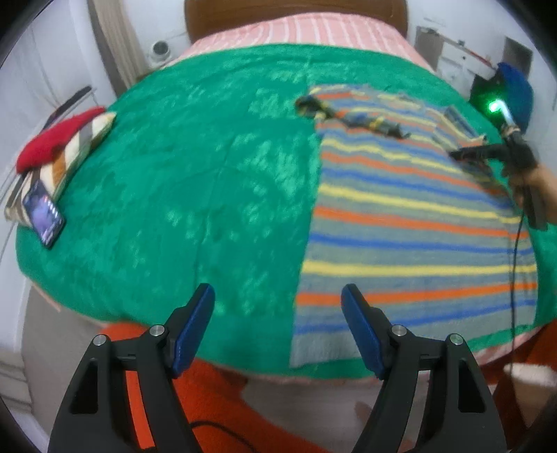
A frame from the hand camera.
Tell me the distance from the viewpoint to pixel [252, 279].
188 millimetres, roughly.
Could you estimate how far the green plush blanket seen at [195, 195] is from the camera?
248 millimetres.
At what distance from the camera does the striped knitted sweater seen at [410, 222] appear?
About 201 millimetres from the camera.
